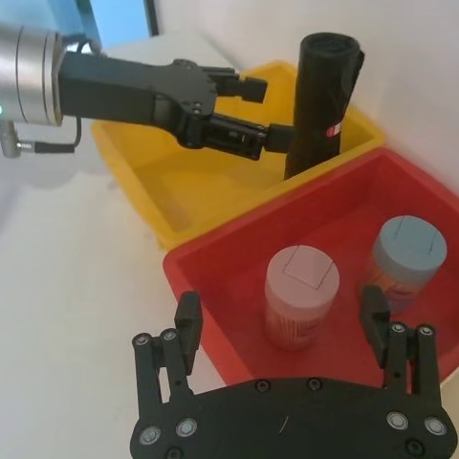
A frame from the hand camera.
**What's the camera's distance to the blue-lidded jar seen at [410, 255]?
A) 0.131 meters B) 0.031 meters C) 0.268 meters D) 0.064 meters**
C)

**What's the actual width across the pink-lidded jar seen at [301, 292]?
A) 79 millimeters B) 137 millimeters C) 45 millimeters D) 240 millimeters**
C)

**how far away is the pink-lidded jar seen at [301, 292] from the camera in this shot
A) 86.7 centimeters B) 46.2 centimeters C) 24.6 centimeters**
C)

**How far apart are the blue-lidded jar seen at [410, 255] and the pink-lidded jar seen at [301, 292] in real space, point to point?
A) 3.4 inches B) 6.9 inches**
A)

